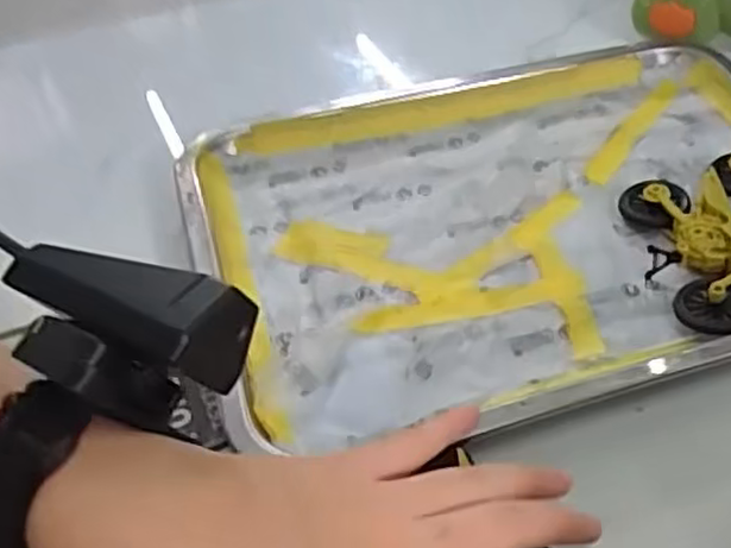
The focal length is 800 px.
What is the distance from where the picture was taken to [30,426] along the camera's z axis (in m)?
0.247

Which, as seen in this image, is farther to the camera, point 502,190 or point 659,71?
point 659,71

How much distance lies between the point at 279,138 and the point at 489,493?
290 millimetres

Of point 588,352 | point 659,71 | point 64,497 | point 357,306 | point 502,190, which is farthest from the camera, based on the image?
point 659,71

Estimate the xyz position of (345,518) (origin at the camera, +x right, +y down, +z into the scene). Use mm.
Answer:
(-6, 72, 235)

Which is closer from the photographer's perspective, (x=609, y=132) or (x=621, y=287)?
(x=621, y=287)

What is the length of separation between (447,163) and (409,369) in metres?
0.157

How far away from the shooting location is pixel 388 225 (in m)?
0.435

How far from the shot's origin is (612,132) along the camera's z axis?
1.548 ft

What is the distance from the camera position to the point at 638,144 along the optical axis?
460 mm

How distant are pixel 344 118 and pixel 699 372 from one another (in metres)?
0.258

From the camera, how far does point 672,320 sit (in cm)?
36.4

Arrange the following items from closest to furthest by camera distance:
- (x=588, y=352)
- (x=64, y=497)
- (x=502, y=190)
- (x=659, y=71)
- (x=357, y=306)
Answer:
(x=64, y=497) → (x=588, y=352) → (x=357, y=306) → (x=502, y=190) → (x=659, y=71)

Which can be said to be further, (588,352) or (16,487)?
(588,352)

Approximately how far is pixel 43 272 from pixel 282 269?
16.9cm

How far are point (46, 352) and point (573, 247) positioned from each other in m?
0.256

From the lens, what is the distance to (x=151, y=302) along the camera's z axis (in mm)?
245

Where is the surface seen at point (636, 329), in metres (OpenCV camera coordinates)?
(0.129, 0.026, 0.365)

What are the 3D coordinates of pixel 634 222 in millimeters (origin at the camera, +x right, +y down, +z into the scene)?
(144, -28, 414)

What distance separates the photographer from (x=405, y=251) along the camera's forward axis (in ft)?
1.371

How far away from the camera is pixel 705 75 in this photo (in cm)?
50.0

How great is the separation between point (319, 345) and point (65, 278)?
0.141 m

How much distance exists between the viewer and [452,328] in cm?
37.7
